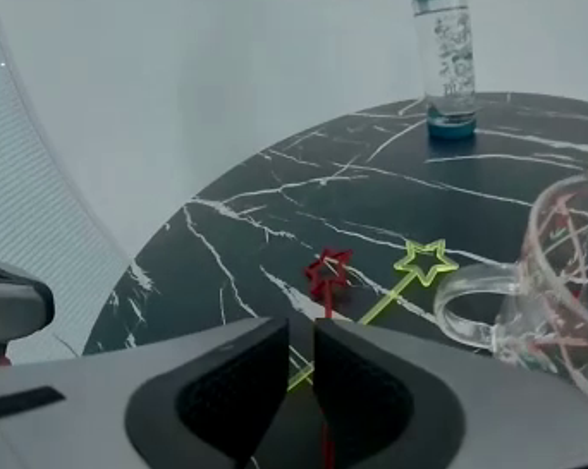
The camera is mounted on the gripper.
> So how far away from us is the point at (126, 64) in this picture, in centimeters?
56.7 centimeters
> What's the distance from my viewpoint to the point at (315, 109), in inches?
24.0 inches
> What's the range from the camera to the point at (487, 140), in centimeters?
27.6 centimeters
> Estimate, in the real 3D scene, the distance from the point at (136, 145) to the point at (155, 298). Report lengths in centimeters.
68.2 centimeters
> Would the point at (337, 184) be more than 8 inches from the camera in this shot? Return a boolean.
True
